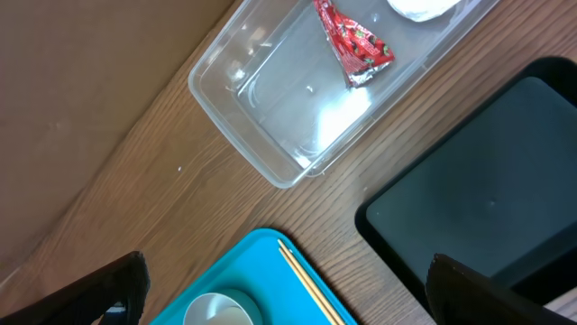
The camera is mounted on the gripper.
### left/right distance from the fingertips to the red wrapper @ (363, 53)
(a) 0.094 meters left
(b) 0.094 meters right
b

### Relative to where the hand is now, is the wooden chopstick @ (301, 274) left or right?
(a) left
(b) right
b

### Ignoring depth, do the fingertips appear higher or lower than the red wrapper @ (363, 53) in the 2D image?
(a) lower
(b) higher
a

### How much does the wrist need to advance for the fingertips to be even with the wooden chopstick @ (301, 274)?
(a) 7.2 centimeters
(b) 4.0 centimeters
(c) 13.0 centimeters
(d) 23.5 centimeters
d

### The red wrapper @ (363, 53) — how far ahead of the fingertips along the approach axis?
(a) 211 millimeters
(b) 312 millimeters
b

